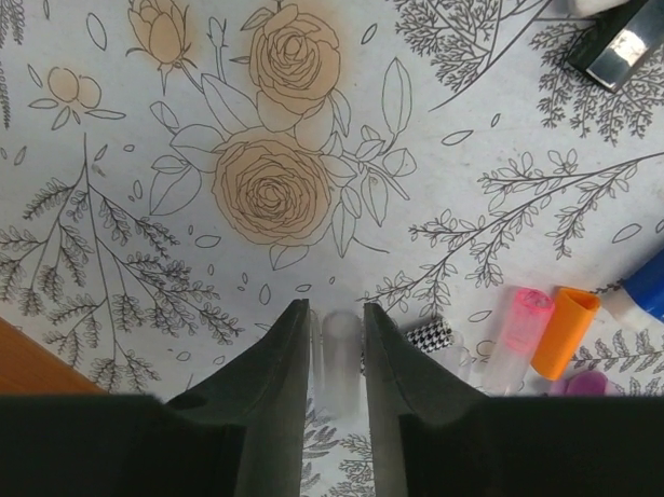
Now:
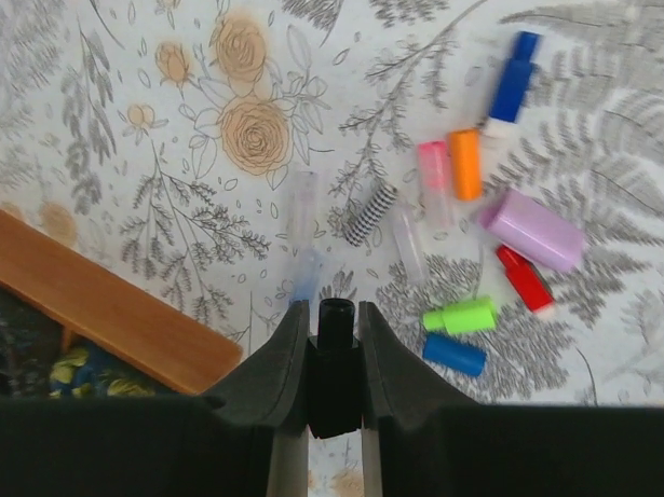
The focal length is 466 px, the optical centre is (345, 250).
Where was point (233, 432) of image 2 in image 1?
on the gripper
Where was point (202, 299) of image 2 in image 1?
[111, 362]
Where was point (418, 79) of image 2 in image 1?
[553, 209]
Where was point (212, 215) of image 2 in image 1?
[162, 269]
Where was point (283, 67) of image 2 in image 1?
[358, 115]
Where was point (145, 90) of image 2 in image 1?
[93, 50]
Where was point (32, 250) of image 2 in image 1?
out of view
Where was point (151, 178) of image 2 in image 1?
[69, 187]
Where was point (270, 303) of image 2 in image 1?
hidden
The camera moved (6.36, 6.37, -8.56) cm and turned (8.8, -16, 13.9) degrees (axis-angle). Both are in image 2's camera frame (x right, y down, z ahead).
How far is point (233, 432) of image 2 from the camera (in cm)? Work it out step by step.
In image 1: it moves with the camera, so can't triangulate
Depth by eye ≈ 4.4 cm
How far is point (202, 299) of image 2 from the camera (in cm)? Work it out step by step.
In image 1: (111, 362)
Lens distortion: small
With the camera's turn undone = (111, 362) rotated by (-8.8, 16, -13.9) degrees = (288, 465)
Shift in y = 465 − 299 = 166 px
Pixels from centre = 465 − 250 = 215 px
Depth = (focal length × move down − pixels from centre × move ahead) ÷ shift = (466 × 6.37 − 215 × (-8.56)) ÷ 166 = (2968.42 − (-1840.4)) ÷ 166 = 4808.82 ÷ 166 = 29.0 cm
